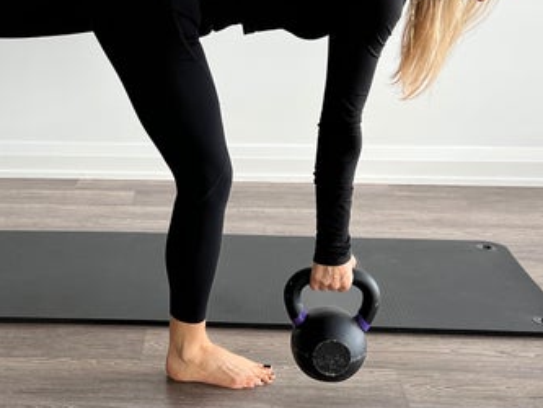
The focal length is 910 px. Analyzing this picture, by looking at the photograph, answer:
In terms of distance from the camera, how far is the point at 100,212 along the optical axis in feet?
9.47

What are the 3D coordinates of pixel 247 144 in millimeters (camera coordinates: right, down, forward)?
(-88, -212, 3251)

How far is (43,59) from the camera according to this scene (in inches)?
123

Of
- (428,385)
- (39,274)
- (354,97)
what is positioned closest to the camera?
(354,97)

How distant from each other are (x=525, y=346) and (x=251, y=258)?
2.43 ft

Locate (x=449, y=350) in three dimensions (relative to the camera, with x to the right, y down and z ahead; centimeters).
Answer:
(38, 32, 209)

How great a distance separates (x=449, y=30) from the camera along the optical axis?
183cm

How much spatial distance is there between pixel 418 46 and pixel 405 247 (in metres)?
0.91

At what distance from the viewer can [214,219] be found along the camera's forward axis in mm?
1756

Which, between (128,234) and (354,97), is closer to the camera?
(354,97)

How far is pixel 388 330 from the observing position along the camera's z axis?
2.16 m

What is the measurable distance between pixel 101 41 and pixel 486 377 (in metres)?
1.05

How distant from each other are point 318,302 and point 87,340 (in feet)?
1.88

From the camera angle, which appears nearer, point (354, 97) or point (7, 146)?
point (354, 97)

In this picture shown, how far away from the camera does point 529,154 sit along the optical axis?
10.9ft

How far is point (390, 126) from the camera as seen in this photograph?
3265 millimetres

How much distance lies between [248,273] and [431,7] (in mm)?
918

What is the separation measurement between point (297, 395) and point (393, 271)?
2.24ft

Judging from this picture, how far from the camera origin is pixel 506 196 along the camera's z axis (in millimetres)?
3195

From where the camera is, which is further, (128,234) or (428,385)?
(128,234)

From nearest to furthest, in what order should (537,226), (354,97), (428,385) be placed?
(354,97) < (428,385) < (537,226)

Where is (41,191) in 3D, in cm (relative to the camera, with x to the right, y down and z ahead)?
(-79, -4, 308)

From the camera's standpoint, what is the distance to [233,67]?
10.4 ft
